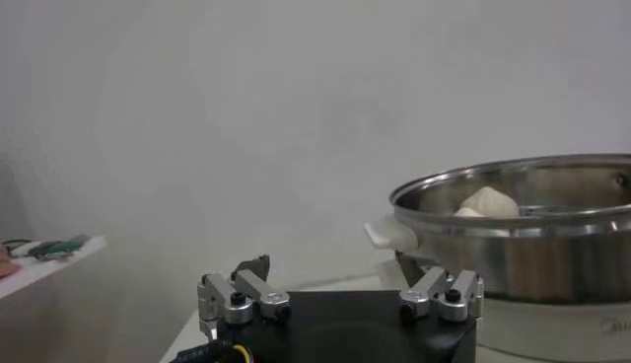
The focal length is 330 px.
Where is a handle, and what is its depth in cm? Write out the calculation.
Position in the image: (390, 235)
Endpoints: (372, 244), (410, 228)
Apparent size = √((410 - 372)² + (244 - 228)²) = 41 px
Actual size ≈ 4.2 cm
Depth = focal length × actual size / apparent size = 330 × 4.2 / 41 = 33.8 cm
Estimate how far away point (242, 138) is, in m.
0.662
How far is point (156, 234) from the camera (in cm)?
69.5
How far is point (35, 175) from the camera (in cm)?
67.3
